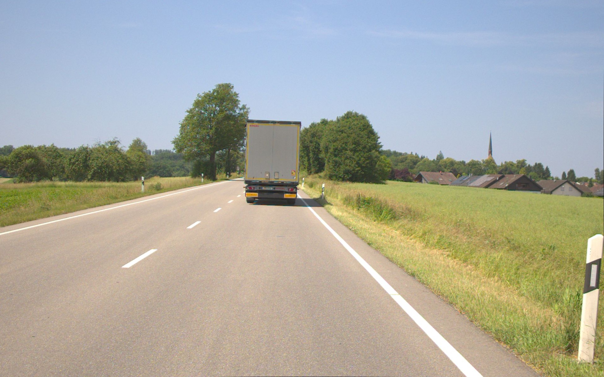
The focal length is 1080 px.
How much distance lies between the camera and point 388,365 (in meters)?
8.62

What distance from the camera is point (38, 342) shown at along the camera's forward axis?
948 cm

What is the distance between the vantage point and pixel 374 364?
28.4 feet

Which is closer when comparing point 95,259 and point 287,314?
point 287,314

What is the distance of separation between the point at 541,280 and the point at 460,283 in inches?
108

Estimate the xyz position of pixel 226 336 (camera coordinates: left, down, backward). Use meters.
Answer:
(0.68, 1.41, -10.08)

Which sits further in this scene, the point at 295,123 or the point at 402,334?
the point at 295,123

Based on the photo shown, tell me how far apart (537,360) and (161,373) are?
303 centimetres

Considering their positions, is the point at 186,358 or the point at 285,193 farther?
the point at 285,193

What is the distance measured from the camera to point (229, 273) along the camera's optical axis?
16206 mm

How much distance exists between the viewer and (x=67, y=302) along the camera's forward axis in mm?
12310

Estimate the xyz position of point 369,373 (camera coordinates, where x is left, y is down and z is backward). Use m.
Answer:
(-0.54, 1.45, -8.32)

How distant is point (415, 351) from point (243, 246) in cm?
1272

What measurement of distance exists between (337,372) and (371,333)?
2.15 metres

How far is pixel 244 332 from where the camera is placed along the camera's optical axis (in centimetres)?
1033

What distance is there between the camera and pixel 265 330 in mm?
10367

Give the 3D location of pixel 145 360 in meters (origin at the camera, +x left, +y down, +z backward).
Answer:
(1.24, 1.41, -8.69)

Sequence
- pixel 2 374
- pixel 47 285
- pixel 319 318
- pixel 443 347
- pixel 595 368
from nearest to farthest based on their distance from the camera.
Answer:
1. pixel 2 374
2. pixel 595 368
3. pixel 443 347
4. pixel 319 318
5. pixel 47 285

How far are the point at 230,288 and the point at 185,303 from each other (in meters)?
1.78

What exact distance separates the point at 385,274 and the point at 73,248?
22.3 feet

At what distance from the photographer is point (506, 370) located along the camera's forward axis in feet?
27.6

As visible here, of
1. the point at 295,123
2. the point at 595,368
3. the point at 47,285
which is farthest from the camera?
the point at 295,123

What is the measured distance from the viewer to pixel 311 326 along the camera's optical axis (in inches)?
426
